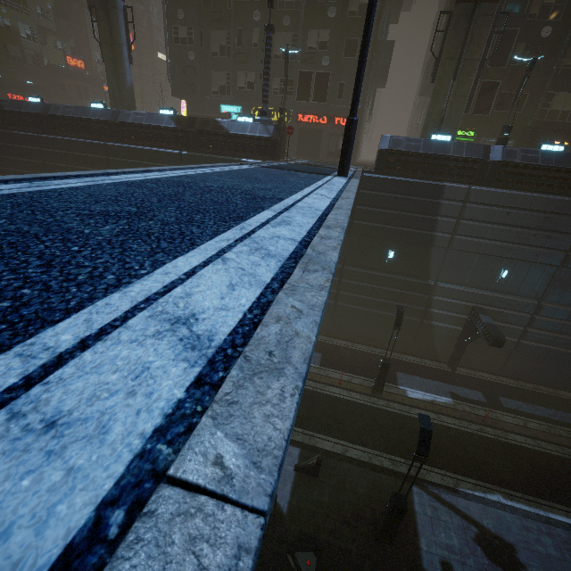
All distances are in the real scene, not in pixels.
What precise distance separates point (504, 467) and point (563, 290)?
35.3ft

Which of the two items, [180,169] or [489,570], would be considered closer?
[180,169]

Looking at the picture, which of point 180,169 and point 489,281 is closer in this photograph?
point 180,169

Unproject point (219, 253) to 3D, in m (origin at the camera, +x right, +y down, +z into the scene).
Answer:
(-0.52, -0.25, 2.24)

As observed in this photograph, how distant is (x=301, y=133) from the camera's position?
27.2m

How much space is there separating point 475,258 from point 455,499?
1275 centimetres

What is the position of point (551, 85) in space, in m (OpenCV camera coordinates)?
(20.01, -15.05, 21.45)

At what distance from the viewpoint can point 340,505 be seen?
11680mm

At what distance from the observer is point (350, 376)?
18.5m

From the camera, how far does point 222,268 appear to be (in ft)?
6.52

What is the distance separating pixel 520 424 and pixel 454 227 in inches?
470

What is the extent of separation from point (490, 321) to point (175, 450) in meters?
20.0

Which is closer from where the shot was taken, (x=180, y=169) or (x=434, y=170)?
(x=180, y=169)

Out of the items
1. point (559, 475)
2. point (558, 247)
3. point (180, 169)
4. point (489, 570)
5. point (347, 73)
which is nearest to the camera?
point (180, 169)

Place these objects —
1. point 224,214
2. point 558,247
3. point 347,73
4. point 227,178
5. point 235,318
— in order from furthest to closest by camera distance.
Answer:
point 347,73 > point 558,247 > point 227,178 > point 224,214 > point 235,318

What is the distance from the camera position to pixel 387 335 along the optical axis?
21000mm

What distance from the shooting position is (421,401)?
17.1 meters

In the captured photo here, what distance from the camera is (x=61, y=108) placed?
20.9m

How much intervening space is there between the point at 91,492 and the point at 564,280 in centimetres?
2320

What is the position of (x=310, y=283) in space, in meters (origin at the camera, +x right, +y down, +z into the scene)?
(0.17, -0.01, 1.87)

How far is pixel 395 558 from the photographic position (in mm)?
10312

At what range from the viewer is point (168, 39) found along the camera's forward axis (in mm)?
25406

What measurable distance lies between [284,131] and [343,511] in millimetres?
20567
